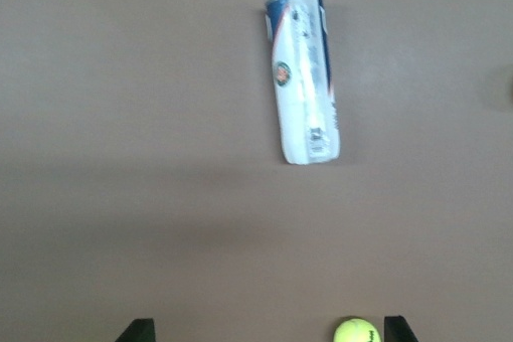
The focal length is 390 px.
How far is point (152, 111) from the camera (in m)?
0.548
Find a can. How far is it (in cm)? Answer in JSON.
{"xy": [297, 24], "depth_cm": 46.3}
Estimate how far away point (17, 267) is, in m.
0.585
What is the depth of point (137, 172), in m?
0.563
